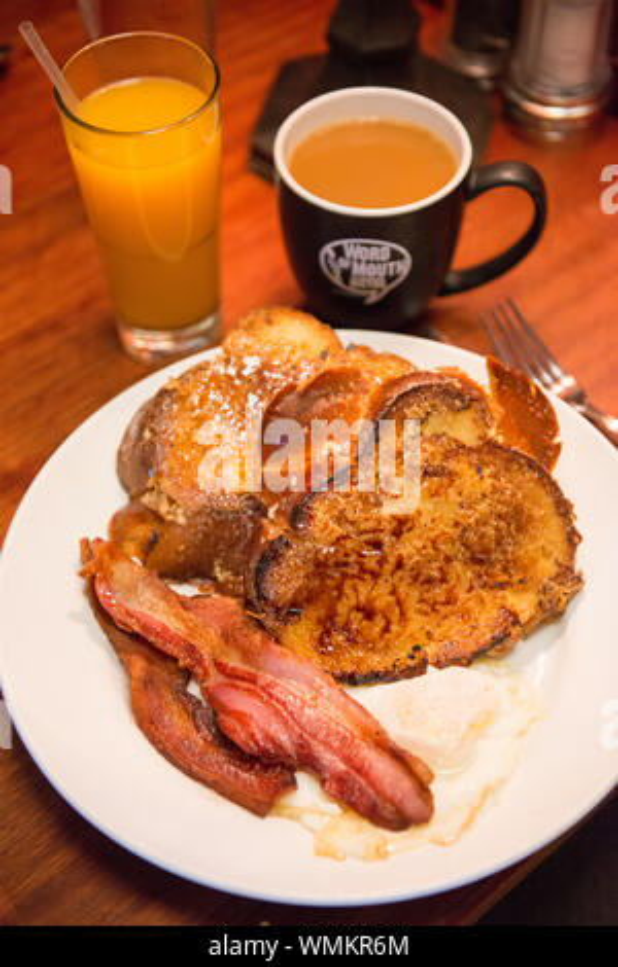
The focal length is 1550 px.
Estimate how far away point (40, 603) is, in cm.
62.6
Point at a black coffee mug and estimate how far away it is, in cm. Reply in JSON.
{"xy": [390, 237], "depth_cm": 68.4}
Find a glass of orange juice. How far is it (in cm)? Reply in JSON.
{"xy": [151, 184], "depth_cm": 67.7}
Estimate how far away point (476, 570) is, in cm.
62.9
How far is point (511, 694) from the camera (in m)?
0.606
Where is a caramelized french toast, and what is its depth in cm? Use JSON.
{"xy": [351, 535], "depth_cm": 62.5}
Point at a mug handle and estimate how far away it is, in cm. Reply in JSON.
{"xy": [528, 237], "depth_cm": 72.0}
